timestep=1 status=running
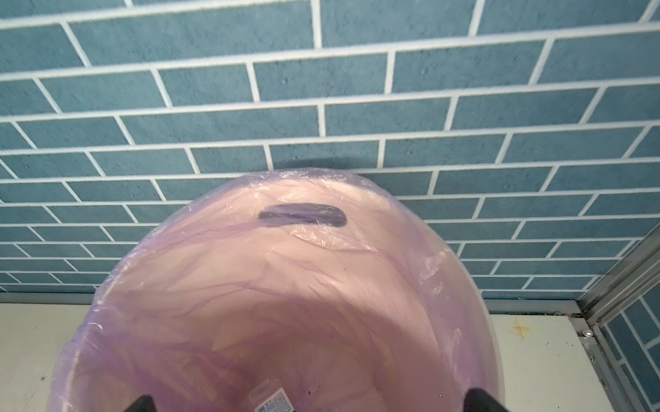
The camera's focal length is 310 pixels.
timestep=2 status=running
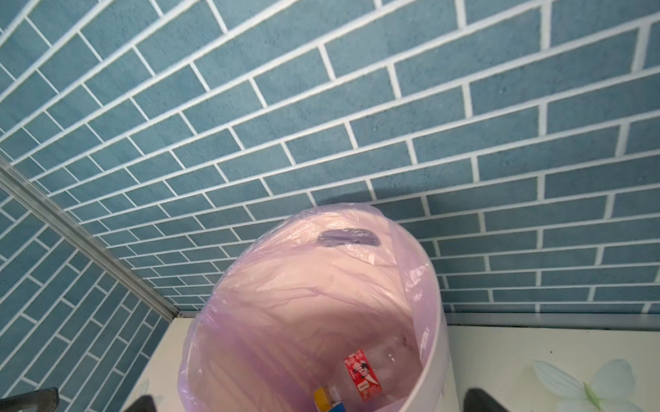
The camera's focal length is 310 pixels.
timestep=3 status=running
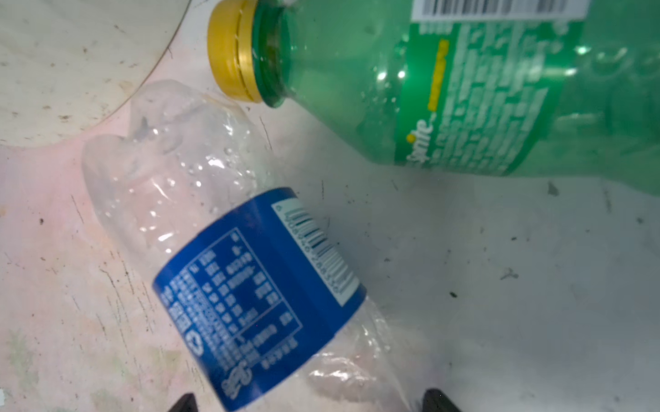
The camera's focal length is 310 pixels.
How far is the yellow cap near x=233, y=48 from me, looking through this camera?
0.097 metres
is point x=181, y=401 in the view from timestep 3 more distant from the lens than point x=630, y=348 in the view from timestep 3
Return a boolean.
false
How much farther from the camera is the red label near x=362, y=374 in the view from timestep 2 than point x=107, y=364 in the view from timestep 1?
0.260 metres
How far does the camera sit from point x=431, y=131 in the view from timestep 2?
0.366 metres
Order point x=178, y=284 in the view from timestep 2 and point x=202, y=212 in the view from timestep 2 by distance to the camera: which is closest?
point x=202, y=212 in the view from timestep 2
